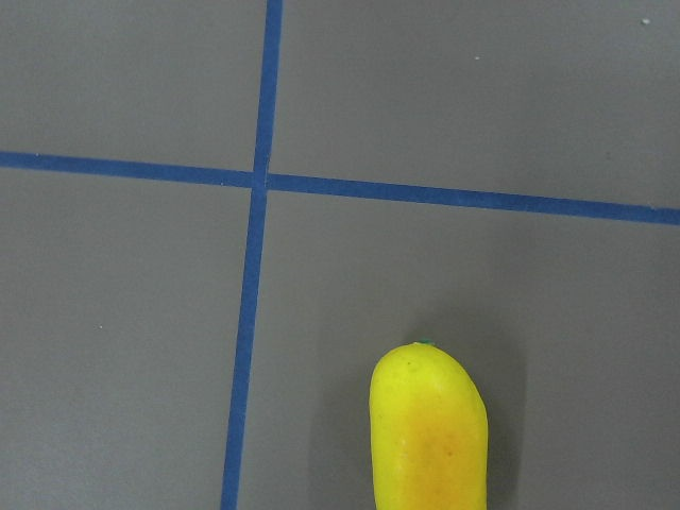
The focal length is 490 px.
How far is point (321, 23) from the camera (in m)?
0.294
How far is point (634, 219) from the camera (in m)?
0.290
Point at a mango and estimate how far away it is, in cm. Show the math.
Location: (426, 406)
Opposite edges: (371, 426), (487, 426)
Apparent size = 487 − 371 = 116 px
True size ≈ 5.8 cm
Depth = focal length × true size ÷ apparent size = 490 × 5.8 ÷ 116 = 24.5 cm
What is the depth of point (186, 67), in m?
0.296
